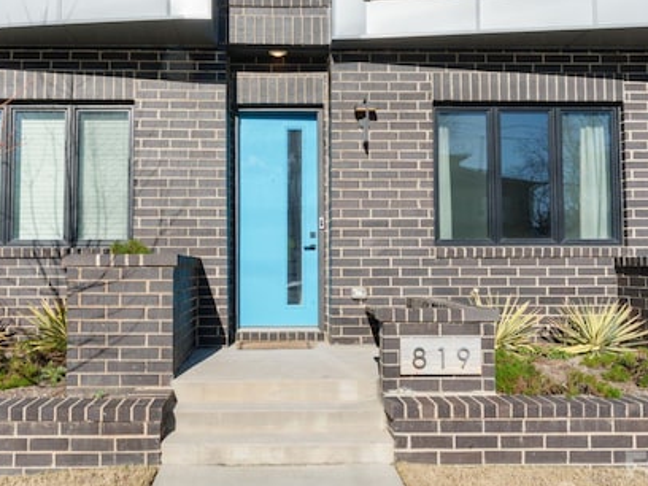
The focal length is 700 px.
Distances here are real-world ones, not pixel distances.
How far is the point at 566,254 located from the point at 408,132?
82.1 inches

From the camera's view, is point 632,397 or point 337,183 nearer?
point 632,397

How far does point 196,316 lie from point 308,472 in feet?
8.91

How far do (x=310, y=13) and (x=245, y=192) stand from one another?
80.5 inches

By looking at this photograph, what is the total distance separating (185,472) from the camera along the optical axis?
15.5ft

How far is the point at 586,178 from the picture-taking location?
7.69 meters

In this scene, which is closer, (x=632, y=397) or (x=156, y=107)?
(x=632, y=397)

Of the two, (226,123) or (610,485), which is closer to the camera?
(610,485)

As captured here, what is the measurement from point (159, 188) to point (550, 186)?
4.16 meters

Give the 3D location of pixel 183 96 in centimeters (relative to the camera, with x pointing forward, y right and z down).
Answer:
(721, -148, -155)

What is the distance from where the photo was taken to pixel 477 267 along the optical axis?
24.3ft

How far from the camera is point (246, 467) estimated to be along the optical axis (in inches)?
191

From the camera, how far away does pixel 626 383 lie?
5.83 meters

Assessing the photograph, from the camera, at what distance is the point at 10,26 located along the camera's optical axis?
654 centimetres

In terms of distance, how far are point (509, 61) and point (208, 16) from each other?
3.25 metres

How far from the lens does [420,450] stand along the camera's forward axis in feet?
16.2

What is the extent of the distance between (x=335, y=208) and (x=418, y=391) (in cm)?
255

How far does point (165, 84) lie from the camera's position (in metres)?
7.20

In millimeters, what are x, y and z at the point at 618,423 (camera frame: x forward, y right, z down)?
(4988, 2008, 1226)

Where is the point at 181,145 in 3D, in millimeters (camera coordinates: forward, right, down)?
(7190, -1487, -1022)

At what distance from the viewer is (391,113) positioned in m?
7.35
